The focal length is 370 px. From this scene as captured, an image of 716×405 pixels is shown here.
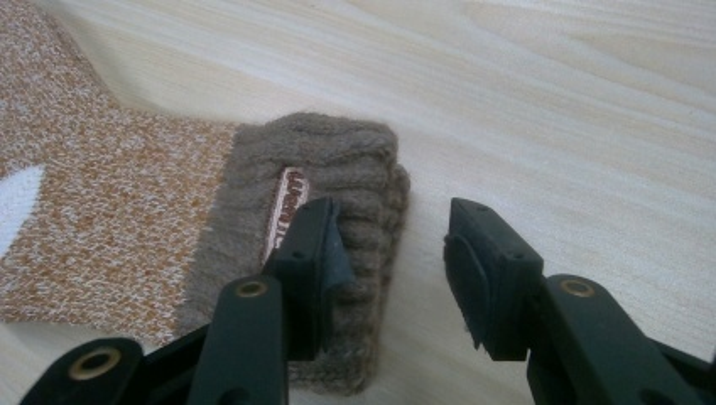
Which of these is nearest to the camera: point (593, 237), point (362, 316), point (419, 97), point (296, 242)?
point (296, 242)

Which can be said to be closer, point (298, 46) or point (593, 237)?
point (593, 237)

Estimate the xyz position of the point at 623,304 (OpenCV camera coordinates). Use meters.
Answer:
(0.093, 0.036, 0.127)

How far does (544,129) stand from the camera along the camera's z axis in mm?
144

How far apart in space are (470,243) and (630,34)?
127 mm

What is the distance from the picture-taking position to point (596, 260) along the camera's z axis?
0.430 feet

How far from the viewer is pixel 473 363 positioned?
5.27 inches

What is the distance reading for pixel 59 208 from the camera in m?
0.157

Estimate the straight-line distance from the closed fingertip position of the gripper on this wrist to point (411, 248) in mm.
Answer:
40

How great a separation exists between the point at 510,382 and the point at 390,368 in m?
0.043

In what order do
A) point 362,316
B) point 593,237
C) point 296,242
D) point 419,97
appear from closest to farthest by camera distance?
point 296,242 → point 362,316 → point 593,237 → point 419,97

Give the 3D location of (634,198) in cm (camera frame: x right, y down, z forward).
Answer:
(10.0, -0.1, 13.1)

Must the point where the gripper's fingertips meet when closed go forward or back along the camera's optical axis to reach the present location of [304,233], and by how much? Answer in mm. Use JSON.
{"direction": "back", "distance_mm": 27}

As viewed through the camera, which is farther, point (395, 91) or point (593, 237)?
point (395, 91)

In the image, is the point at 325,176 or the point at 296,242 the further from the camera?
the point at 325,176

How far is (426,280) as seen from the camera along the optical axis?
0.145 meters

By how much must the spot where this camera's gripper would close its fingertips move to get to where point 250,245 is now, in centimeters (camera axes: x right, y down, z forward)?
(-4.4, 0.8, 0.9)

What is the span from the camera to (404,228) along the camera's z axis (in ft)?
0.494

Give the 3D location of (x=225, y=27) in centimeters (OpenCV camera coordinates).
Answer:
(-7.0, -9.2, 19.3)

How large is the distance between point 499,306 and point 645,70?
130mm

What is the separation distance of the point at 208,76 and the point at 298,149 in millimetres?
98

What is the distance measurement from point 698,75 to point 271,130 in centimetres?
16.0

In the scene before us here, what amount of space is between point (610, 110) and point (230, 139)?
154mm

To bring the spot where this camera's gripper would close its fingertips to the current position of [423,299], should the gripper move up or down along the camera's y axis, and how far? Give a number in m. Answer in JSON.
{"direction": "down", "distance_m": 0.032}

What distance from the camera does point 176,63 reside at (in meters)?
0.195

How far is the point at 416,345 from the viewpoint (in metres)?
0.140

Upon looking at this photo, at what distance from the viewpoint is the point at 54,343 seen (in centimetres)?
16.1
